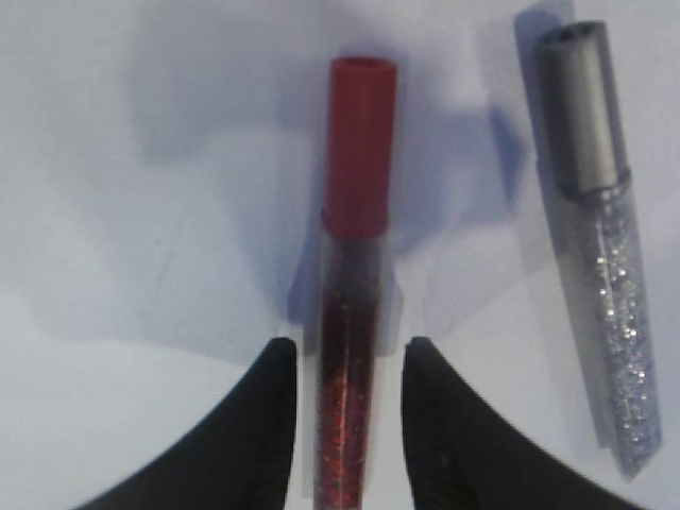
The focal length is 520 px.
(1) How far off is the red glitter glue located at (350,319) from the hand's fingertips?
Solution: 16 mm away.
